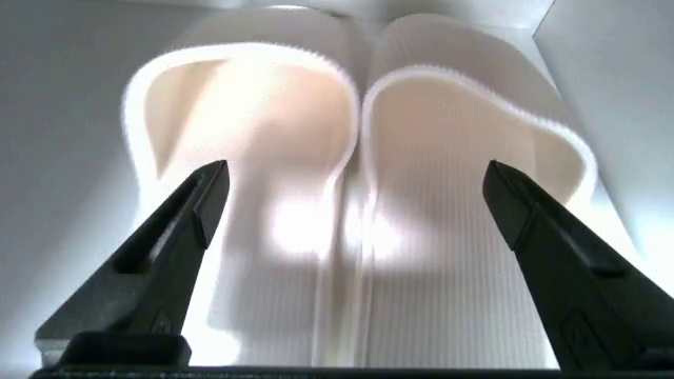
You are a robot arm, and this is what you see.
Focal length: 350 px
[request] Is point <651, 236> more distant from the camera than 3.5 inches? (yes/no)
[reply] yes
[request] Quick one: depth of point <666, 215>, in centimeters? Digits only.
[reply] 16.3
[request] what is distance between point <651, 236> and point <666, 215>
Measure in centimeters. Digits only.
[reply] 1.4
